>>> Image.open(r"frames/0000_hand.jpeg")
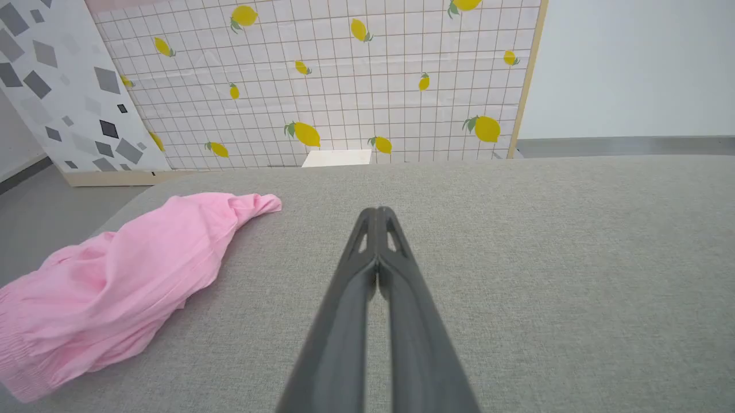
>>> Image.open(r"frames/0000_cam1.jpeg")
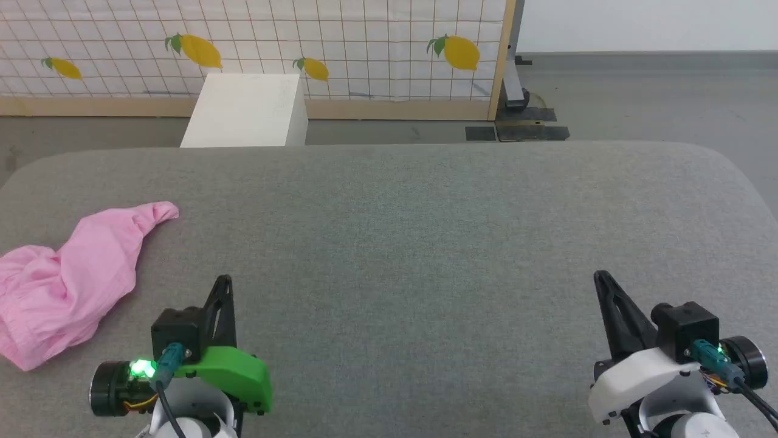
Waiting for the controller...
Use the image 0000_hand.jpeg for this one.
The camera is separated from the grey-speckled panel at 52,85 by 830 millimetres.
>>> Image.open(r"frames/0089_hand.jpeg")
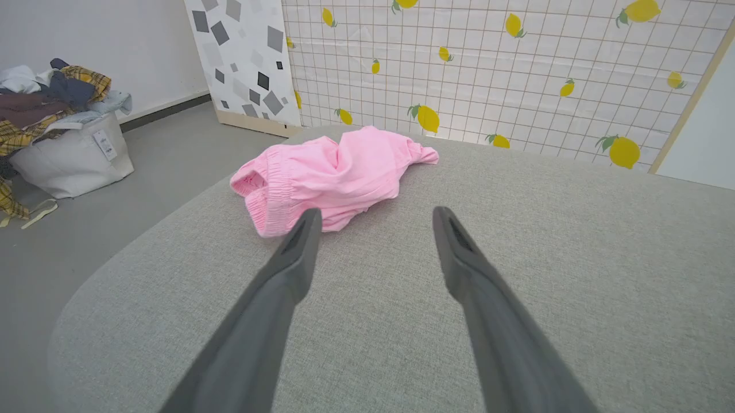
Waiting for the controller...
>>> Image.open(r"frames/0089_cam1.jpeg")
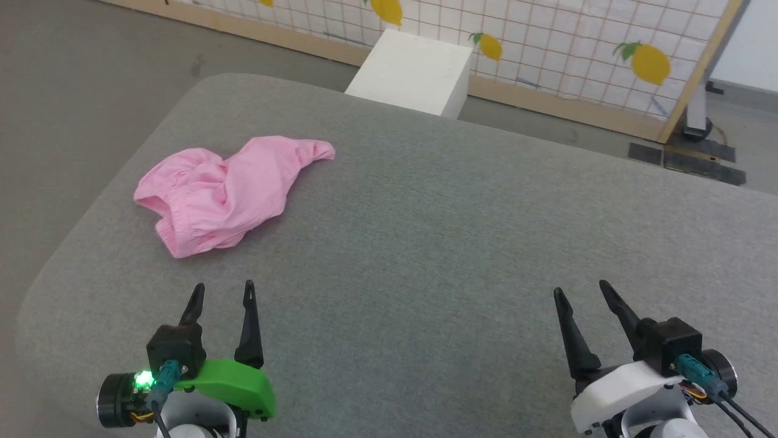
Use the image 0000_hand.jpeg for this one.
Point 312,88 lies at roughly 790 millimetres from the camera.
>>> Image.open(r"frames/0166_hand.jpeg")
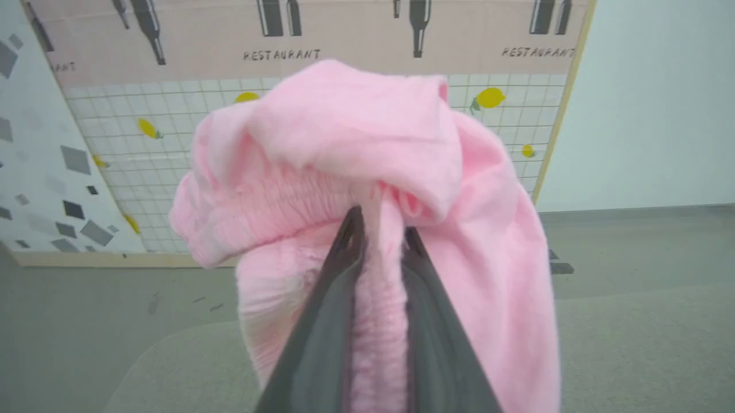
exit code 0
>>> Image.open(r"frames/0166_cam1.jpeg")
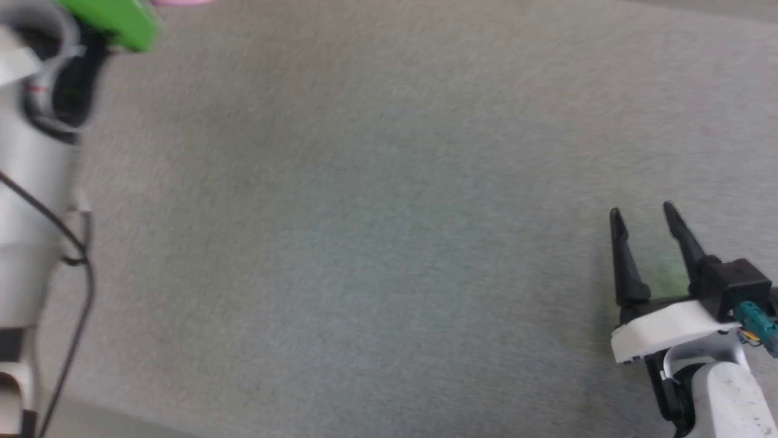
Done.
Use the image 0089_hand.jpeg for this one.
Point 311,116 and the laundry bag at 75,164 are 799 millimetres apart.
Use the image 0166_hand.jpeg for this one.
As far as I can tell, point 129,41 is 561 millimetres from the camera.
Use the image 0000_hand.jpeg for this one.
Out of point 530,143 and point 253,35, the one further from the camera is point 530,143.
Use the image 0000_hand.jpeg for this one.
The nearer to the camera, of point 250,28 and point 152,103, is point 250,28.
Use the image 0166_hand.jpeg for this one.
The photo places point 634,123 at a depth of 830 millimetres.
